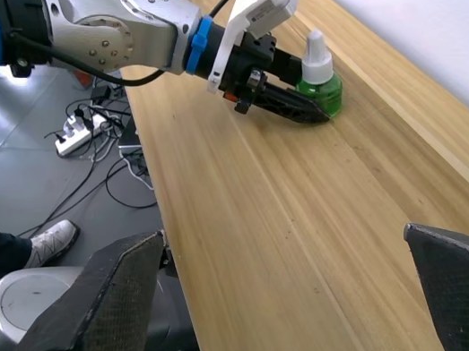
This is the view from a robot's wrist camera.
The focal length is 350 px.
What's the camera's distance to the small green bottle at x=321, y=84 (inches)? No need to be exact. 14 in.
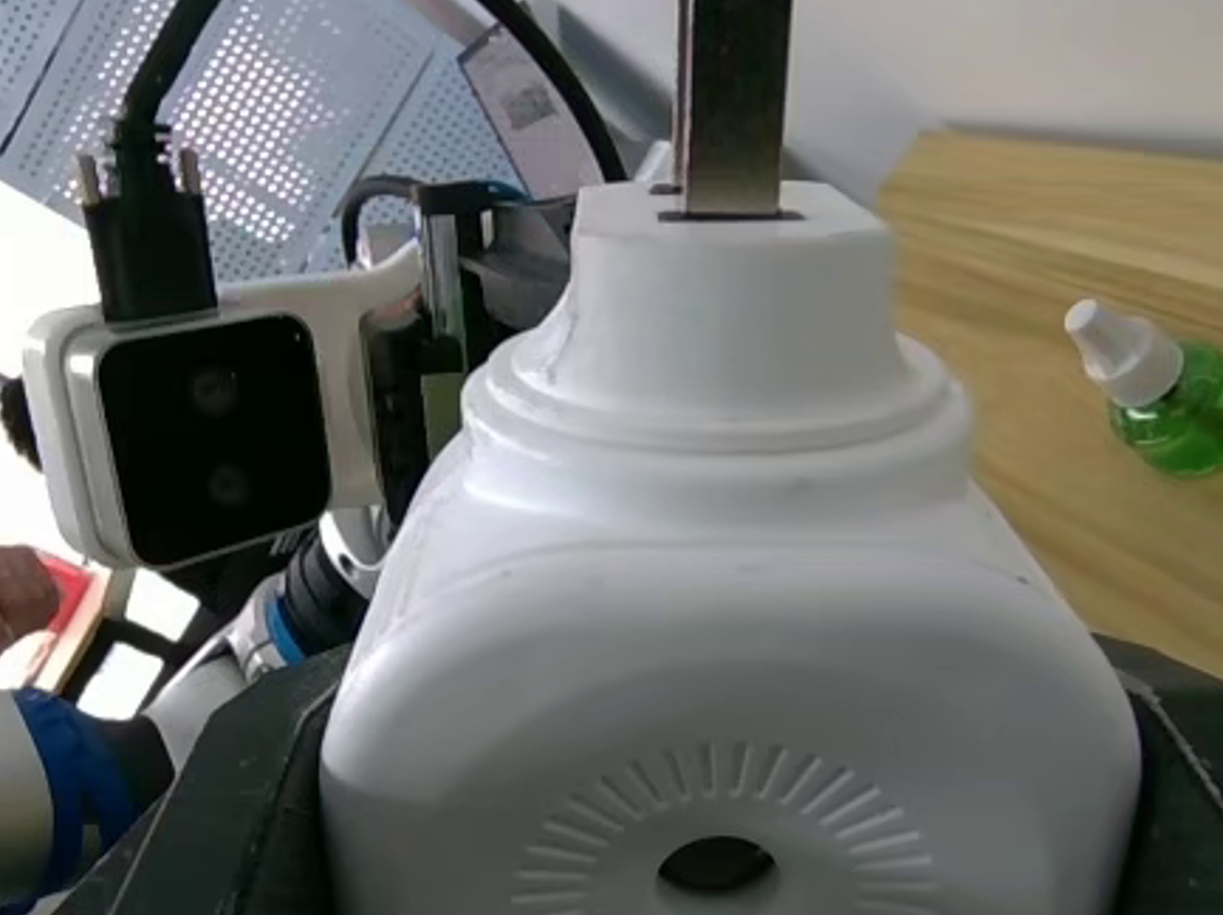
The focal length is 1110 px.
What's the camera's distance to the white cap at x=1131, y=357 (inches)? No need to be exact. 15 in.
